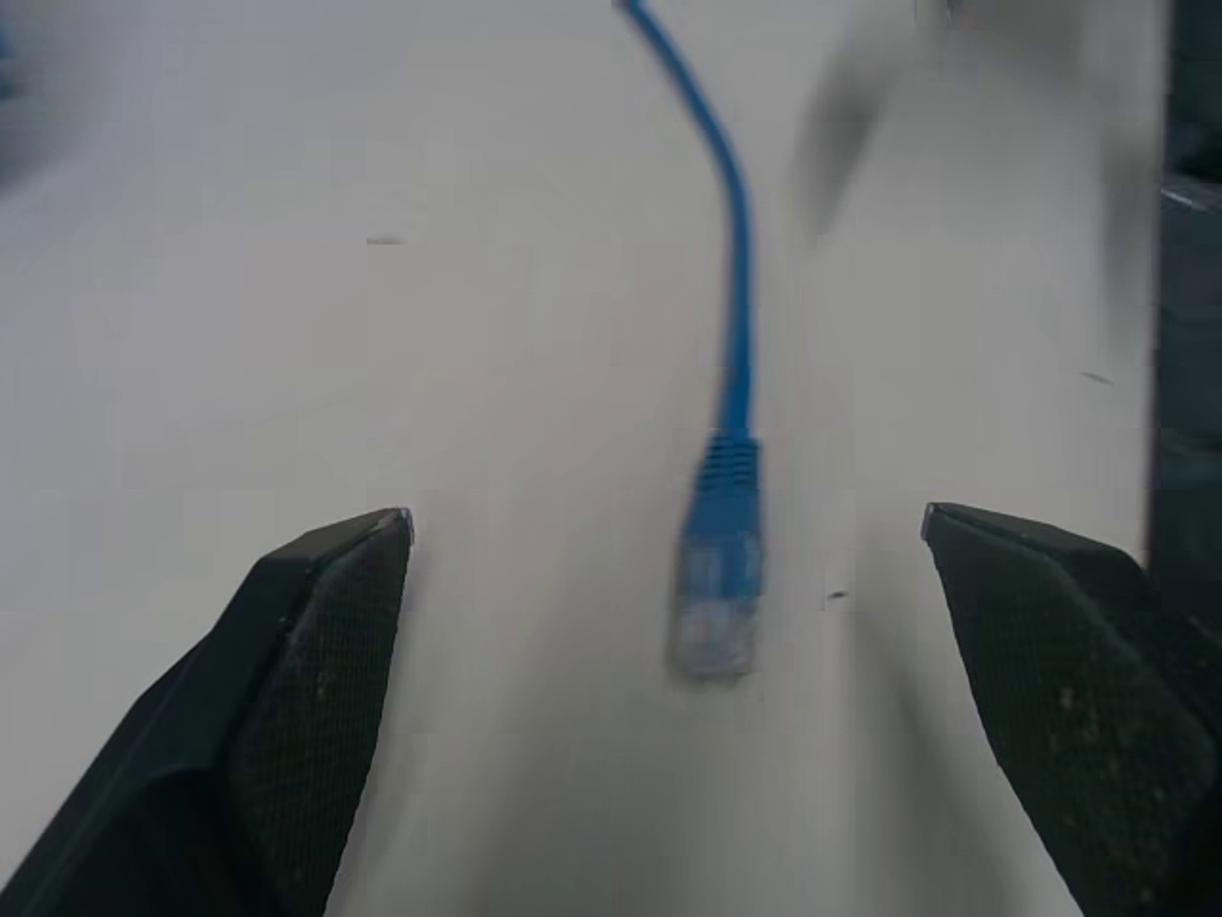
> What's the physical length of the plug located at column 718, row 577? Answer in a sentence.
It comes to about 4.4 cm.
> Give me the width of the plug located at column 718, row 577, please. Tell me briefly.
1.4 cm
> Give me the depth of the plug located at column 718, row 577. Answer in a sentence.
The plug located at column 718, row 577 sits about 12.2 cm away.
